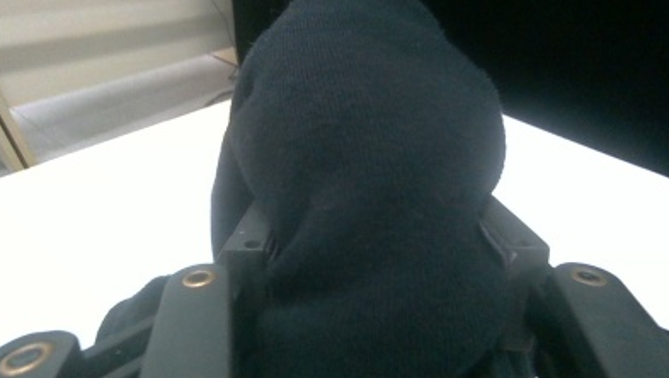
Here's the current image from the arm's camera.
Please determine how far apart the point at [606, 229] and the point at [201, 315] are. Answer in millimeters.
Roughly 376 mm.
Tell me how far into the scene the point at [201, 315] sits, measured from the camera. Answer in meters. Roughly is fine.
Roughly 0.06 m.
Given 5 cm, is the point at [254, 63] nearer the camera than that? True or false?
False.
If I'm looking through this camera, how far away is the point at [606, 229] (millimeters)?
Roughly 327 mm.
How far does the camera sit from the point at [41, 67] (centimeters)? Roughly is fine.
Roughly 114 cm.
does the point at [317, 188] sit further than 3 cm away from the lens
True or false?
True.
